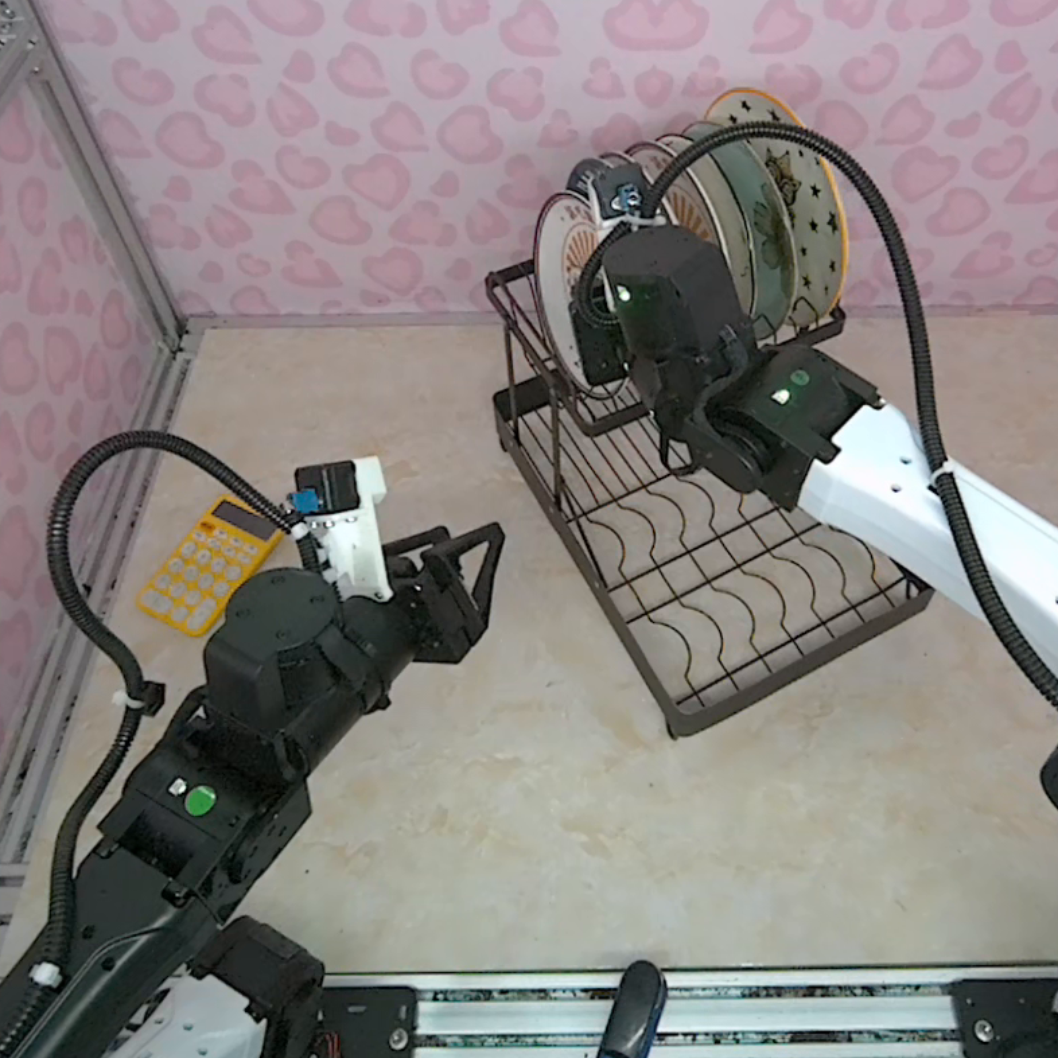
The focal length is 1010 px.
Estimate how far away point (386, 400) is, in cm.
117.0
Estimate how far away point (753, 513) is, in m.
1.021
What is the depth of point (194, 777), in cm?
53.1
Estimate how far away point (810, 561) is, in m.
0.997
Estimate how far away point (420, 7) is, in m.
0.971
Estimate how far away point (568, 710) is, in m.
0.917
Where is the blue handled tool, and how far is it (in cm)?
(641, 995), 71.8 cm
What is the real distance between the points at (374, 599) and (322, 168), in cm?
62.2
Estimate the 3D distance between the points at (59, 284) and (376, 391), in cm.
34.6
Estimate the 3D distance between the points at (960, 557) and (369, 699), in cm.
35.3
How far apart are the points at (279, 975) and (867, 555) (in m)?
0.624
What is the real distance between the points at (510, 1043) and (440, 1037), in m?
0.053
